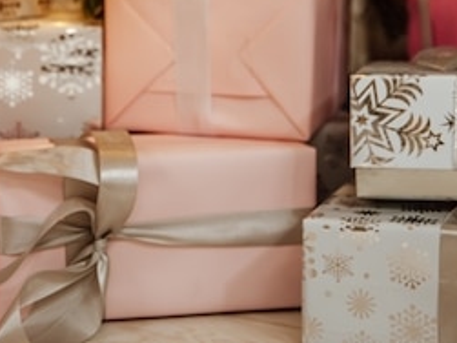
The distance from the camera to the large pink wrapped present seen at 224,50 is 1.42 meters.
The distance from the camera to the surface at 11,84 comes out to 1.45 meters.
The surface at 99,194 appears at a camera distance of 1.33 meters.
